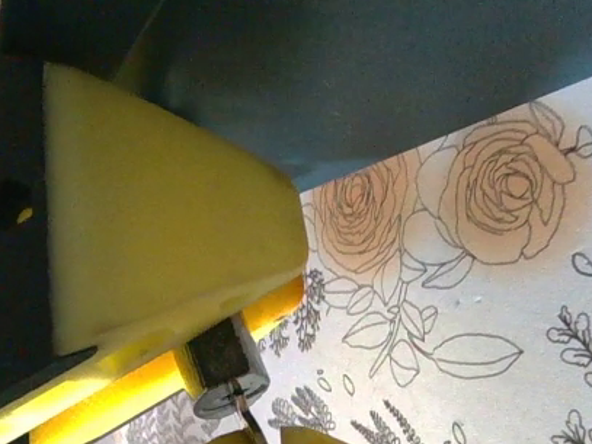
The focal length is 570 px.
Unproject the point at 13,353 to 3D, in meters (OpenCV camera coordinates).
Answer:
(-0.030, 0.014, 0.058)

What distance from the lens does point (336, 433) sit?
14.1 centimetres

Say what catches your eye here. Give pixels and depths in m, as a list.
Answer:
- padlock (224, 367): 0.084 m
- thin key (259, 435): 0.084 m

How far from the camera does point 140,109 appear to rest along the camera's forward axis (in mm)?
73

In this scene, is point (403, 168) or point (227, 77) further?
point (403, 168)

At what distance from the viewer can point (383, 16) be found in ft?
0.222

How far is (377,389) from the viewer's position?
12.9 cm

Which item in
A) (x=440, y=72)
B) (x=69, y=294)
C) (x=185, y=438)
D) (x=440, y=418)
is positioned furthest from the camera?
(x=185, y=438)

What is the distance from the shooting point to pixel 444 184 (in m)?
0.116

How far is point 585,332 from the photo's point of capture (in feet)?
0.294

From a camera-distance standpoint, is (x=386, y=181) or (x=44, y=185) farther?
(x=386, y=181)

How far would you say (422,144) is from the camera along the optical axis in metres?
0.123

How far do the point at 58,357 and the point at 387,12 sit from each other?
0.053 meters

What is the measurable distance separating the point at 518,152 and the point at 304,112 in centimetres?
3.9

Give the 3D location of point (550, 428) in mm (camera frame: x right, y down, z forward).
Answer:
(41, 34, 93)

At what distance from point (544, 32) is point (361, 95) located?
0.026 meters

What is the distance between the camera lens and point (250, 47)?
2.81 inches

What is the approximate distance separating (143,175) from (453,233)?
67mm
